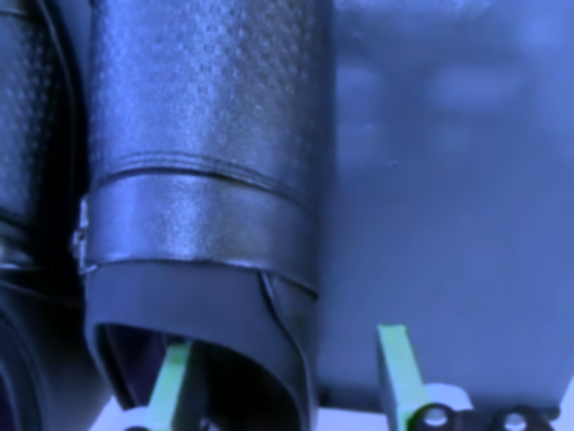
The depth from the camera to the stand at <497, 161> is 18 centimeters.
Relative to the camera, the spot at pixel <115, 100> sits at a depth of 12 centimeters.
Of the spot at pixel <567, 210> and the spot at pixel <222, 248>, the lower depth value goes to the spot at pixel <222, 248>.
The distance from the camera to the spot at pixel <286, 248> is 12 centimeters.
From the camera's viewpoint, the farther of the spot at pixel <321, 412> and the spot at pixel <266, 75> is the spot at pixel <321, 412>.
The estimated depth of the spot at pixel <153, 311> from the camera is 11 centimeters.
